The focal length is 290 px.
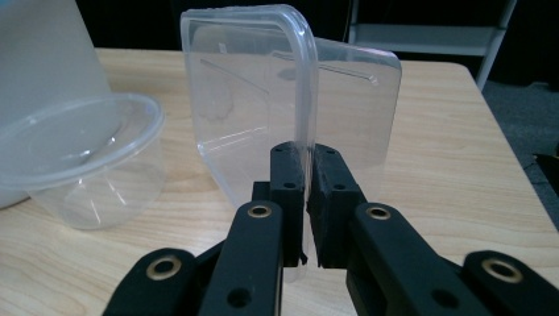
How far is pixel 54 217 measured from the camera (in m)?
0.233

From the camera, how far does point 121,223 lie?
0.224 m

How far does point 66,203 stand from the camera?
0.631ft

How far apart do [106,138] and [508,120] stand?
1.812 metres

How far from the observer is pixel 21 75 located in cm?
22.4

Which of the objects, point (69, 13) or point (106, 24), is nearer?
point (69, 13)

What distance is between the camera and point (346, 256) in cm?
8.1

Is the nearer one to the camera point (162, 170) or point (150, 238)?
point (150, 238)

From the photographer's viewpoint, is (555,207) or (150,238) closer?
(150,238)

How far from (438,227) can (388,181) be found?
0.054 metres

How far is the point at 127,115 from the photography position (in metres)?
0.275

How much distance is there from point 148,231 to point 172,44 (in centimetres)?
144.9

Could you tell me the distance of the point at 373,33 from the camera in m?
1.648

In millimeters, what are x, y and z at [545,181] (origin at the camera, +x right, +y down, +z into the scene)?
(1048, 92, 1121)

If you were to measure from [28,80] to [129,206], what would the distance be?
0.434ft

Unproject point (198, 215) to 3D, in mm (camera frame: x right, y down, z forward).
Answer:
(-64, 45, 226)

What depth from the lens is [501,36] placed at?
1438 millimetres
